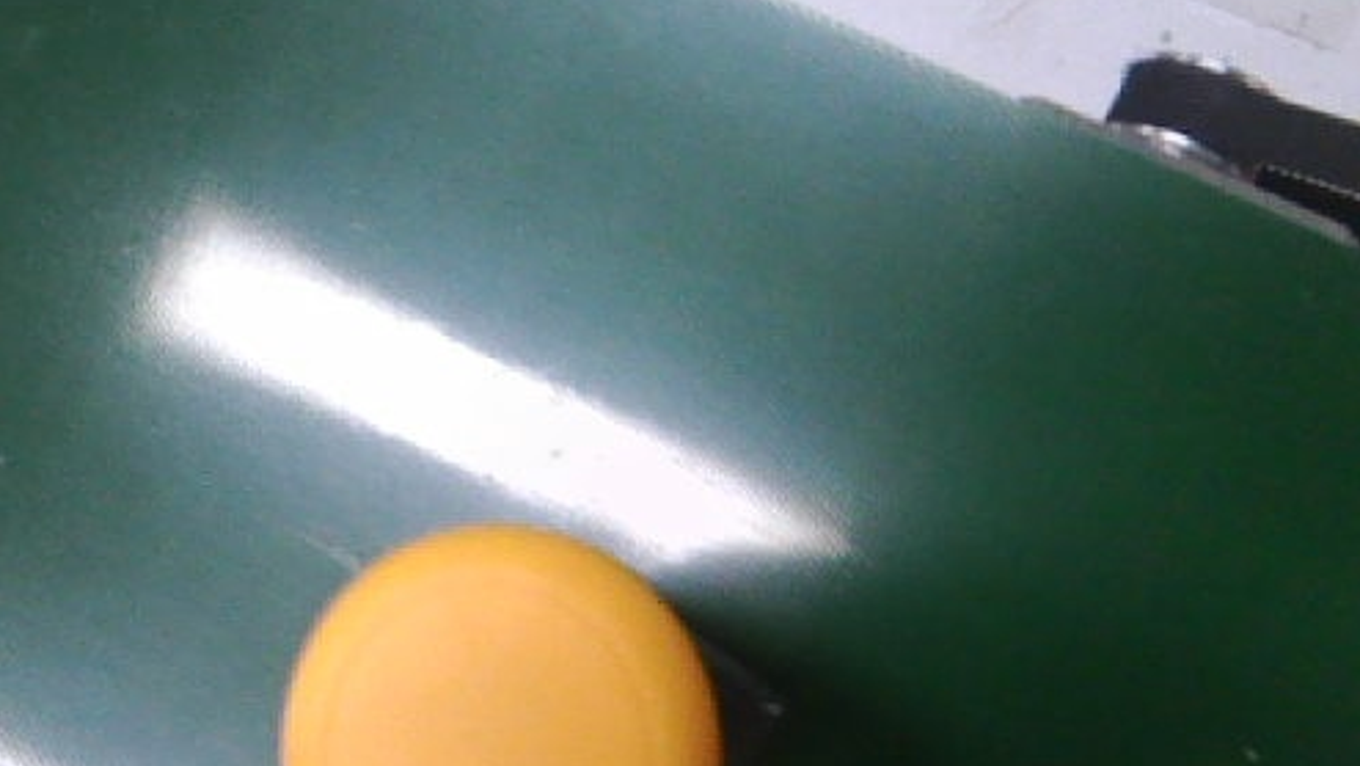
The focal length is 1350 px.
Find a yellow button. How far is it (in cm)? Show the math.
Position in the image: (499, 715)
Edges: (284, 759), (719, 759)
Size in pixels = 719 - 284 = 435 px
Actual size ≈ 4.1 cm
Distance from the camera = focal length × actual size / size in pixels = 1350 × 4.1 / 435 = 12.7 cm
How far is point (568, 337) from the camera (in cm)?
19.2
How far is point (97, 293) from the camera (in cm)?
20.2
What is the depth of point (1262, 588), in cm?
17.6
